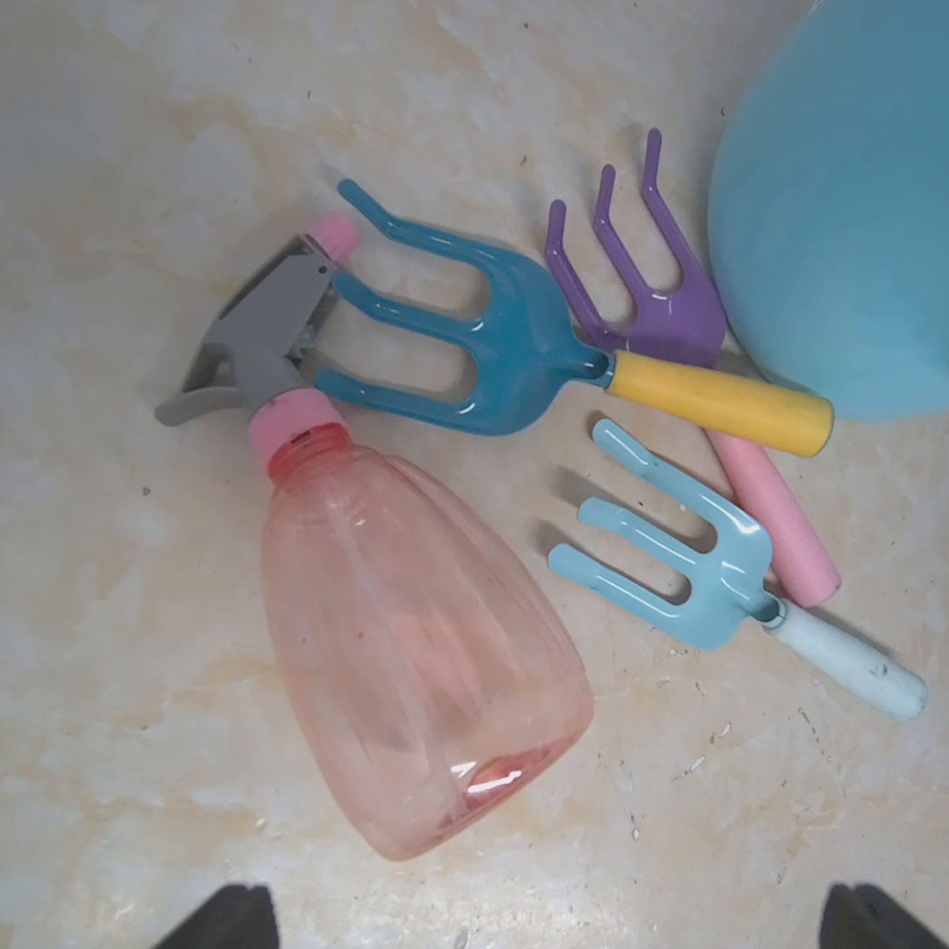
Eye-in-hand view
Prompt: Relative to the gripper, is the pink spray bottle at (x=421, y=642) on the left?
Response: Yes.

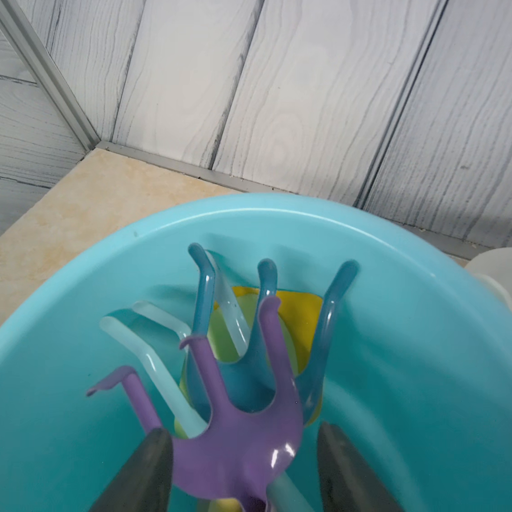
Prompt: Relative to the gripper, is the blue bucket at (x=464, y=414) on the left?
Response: No.

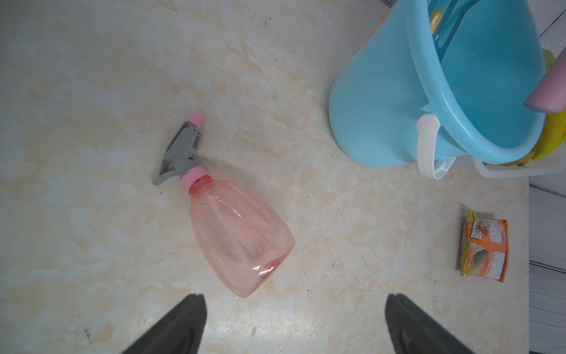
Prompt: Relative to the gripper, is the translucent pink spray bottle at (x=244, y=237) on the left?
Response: Yes.

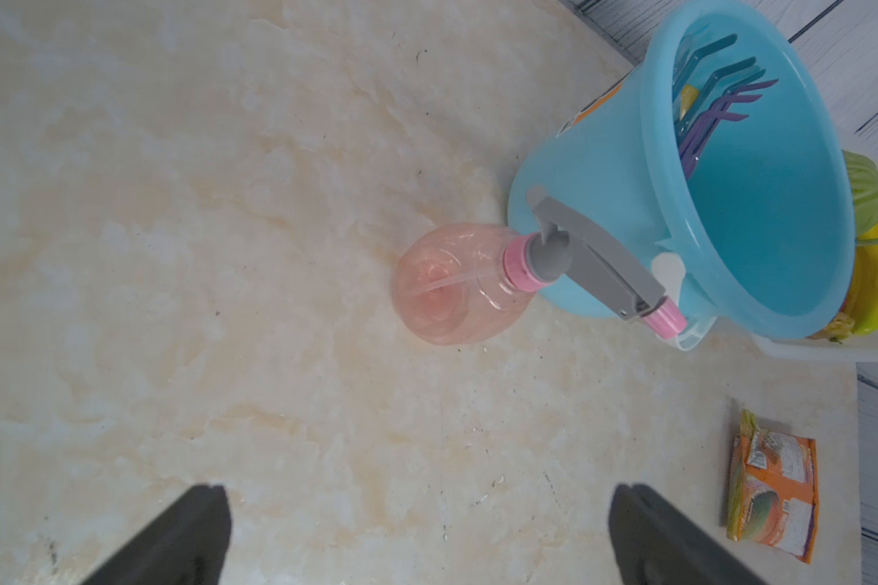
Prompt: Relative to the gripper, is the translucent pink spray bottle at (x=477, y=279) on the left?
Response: No.

